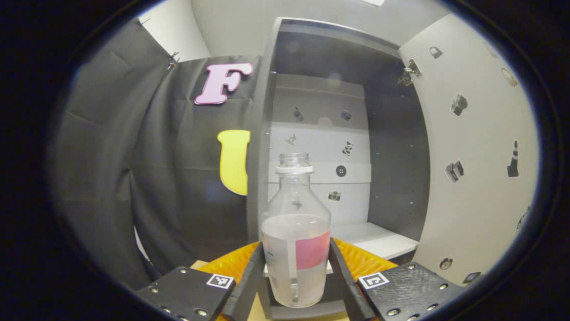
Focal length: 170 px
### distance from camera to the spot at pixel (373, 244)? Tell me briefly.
32 centimeters or so.

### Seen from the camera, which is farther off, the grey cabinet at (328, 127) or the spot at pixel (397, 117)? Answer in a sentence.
The grey cabinet at (328, 127) lies farther out.

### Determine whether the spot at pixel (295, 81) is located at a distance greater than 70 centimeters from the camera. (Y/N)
N

